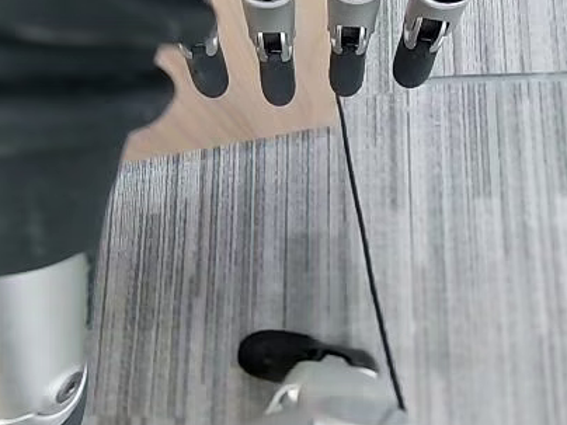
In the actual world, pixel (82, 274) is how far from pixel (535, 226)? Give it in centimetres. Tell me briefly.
Best guess: 66.6 cm.
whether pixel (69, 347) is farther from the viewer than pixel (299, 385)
no
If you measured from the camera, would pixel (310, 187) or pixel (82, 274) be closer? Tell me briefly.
Pixel (82, 274) is closer to the camera.
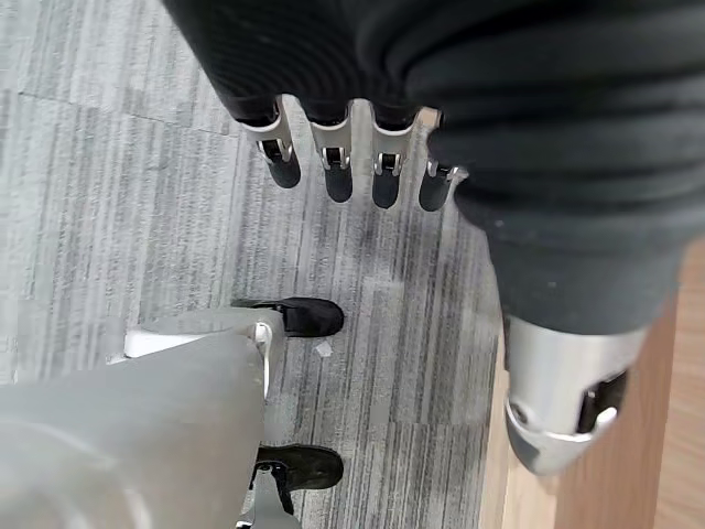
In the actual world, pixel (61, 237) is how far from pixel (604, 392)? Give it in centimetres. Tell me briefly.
Best guess: 66.9 cm.
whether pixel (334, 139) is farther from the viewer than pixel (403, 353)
no
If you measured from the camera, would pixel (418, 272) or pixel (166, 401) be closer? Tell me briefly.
Pixel (166, 401) is closer to the camera.
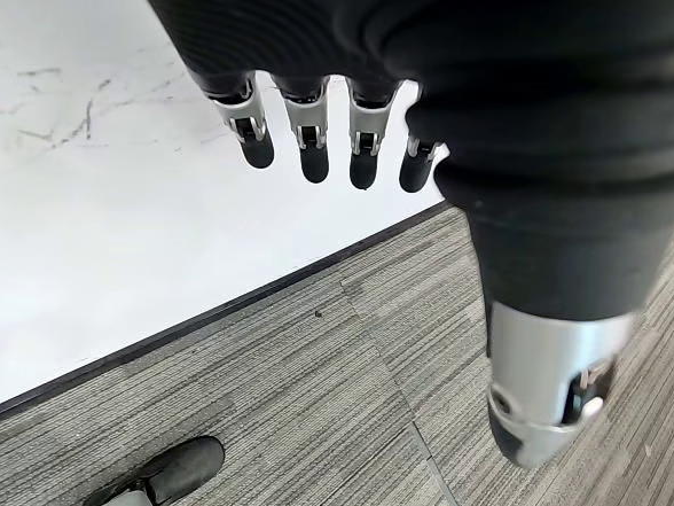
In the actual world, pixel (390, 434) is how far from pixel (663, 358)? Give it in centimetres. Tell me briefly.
Best guess: 109.6 cm.
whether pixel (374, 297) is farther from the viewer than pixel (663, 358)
no
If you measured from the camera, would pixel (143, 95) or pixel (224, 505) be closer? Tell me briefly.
Pixel (143, 95) is closer to the camera.
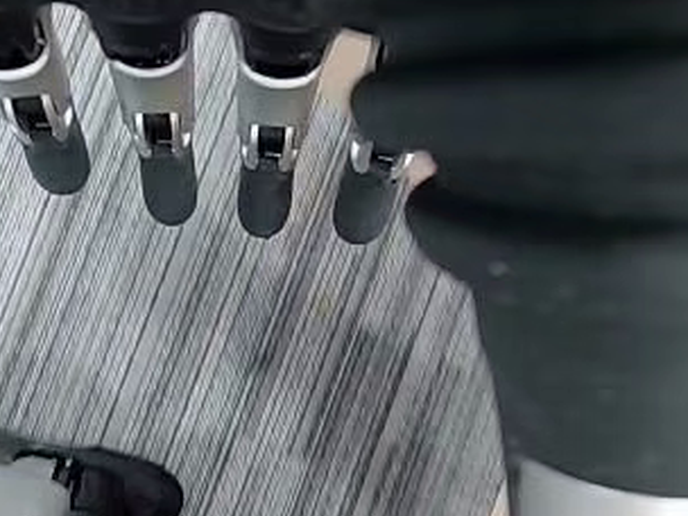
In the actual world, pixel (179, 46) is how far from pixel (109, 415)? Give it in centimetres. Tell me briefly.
Best guess: 49.4 cm.
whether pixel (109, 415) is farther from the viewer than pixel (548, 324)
yes
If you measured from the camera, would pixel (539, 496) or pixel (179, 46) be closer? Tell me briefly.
Pixel (539, 496) is closer to the camera.
